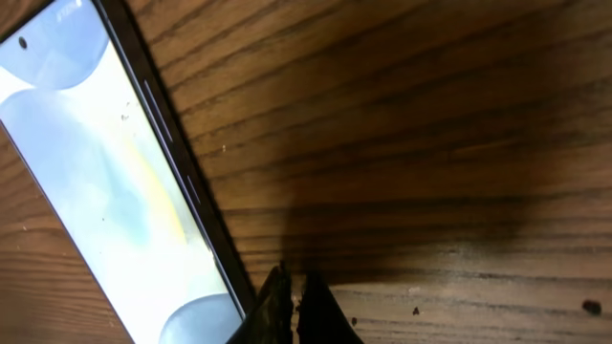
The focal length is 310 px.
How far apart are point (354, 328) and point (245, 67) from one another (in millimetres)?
90

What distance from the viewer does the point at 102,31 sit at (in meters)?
0.08

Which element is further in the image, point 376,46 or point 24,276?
point 24,276

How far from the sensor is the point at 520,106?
2.55 inches

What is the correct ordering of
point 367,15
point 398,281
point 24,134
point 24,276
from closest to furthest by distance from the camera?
point 367,15, point 398,281, point 24,134, point 24,276

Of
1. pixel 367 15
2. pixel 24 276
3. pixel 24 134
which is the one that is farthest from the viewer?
pixel 24 276

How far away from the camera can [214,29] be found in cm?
8.2

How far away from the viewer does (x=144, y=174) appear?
101 mm

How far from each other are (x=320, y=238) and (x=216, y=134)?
0.147ft

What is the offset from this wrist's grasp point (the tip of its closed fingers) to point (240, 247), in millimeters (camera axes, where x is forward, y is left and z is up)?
(13, 22, 8)

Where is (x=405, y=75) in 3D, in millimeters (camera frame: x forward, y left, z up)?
(70, -23, 22)

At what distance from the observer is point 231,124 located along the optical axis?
9.1 cm

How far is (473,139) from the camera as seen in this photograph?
0.231 ft

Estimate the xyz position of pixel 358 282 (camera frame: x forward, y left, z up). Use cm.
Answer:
(9.6, -1.7, -3.5)

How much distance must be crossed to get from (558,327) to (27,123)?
0.587ft

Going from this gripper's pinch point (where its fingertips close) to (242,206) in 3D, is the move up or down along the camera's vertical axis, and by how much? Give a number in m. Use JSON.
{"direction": "up", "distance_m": 0.023}

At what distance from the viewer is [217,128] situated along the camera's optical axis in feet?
0.31

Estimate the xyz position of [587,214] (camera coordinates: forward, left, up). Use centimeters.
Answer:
(6.8, -6.3, -1.0)

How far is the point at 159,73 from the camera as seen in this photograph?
93 mm

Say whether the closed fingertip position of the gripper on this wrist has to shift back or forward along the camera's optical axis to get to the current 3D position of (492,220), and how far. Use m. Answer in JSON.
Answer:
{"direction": "back", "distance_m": 0.020}

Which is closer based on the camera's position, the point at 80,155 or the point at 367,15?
the point at 367,15

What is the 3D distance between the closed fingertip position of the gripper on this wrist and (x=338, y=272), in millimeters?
12

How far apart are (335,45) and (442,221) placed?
0.169 feet

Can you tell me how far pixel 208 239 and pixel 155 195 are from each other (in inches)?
0.92

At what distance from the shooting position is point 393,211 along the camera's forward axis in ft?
0.27

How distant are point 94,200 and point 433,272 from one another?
0.392 ft

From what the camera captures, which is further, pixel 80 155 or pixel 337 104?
pixel 80 155
